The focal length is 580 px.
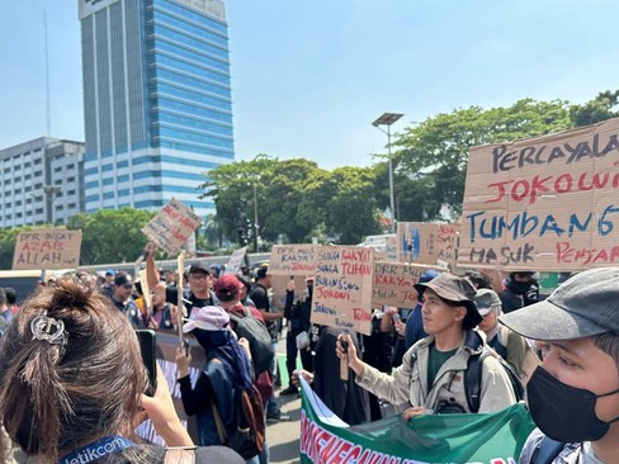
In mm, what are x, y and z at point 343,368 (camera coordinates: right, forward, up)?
(229, 3995, -932)

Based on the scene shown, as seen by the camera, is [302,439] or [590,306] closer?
[590,306]

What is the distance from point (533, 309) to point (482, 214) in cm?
299

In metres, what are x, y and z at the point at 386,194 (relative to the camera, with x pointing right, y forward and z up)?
(6.65, 50.75, 3.24)

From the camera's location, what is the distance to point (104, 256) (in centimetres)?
6759

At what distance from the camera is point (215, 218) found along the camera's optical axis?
224 feet

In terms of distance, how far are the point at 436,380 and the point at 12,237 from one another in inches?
2992

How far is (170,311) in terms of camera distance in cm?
672

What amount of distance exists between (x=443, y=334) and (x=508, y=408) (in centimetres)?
54

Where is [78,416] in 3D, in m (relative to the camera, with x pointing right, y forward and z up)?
(-0.53, 1.34, -0.43)

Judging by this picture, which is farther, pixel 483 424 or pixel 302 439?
pixel 302 439

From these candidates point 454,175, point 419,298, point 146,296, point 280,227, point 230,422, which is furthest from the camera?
point 280,227

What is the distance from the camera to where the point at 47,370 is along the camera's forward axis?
1318 millimetres

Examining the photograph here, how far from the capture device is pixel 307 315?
26.0 feet

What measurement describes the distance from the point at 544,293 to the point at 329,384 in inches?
285

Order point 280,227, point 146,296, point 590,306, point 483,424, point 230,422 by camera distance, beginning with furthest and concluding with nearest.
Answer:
point 280,227 → point 146,296 → point 230,422 → point 483,424 → point 590,306

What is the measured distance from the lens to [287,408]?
780 centimetres

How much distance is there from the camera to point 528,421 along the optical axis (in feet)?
9.82

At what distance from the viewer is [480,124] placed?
152 ft

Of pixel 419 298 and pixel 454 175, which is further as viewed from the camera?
pixel 454 175

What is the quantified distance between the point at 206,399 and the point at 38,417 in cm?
231

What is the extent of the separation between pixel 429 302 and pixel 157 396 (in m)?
1.82

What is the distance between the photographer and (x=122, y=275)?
8780mm
